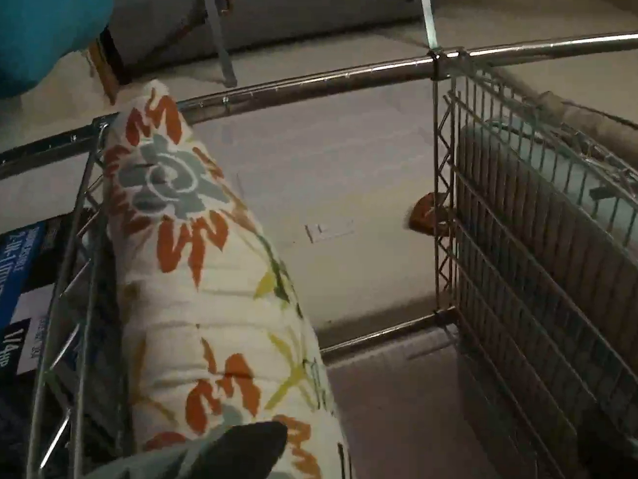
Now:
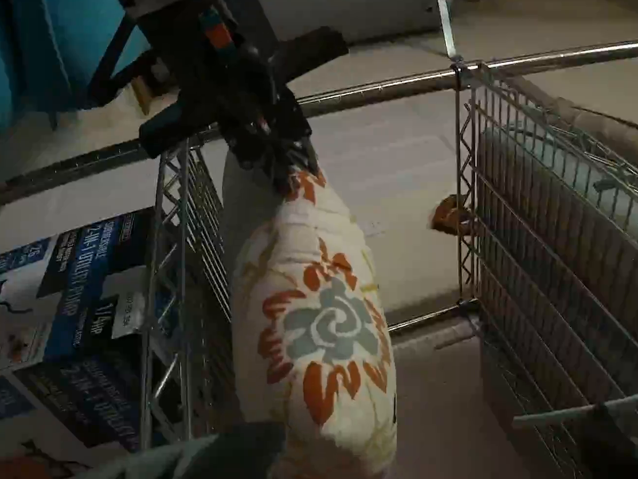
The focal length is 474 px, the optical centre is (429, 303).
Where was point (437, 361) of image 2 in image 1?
[410, 372]
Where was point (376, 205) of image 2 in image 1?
[350, 202]
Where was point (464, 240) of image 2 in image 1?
[441, 243]
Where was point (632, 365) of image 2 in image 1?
[627, 396]
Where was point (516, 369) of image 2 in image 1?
[496, 385]
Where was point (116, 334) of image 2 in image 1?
[21, 368]
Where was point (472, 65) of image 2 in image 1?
[451, 53]
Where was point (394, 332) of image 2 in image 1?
[365, 342]
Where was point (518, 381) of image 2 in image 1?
[498, 398]
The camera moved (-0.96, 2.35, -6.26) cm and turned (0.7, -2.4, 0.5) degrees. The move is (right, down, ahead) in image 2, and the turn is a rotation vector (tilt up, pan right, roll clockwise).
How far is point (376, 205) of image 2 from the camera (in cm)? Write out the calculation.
In image 1: (350, 202)
Lens distortion: small
With the camera's turn undone = (350, 202) rotated by (-0.7, 2.4, -0.5) degrees = (370, 209)
Disparity in x = 370 − 376 = -6 px, too small to triangulate
Estimated depth ≈ 128.1 cm
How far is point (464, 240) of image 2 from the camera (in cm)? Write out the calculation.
In image 1: (441, 243)
Lens distortion: small
With the camera's turn undone = (441, 243) rotated by (-0.7, 2.4, -0.5) degrees = (460, 249)
Disparity in y = 249 − 240 = 9 px, too small to triangulate
Estimated depth ≈ 79.8 cm
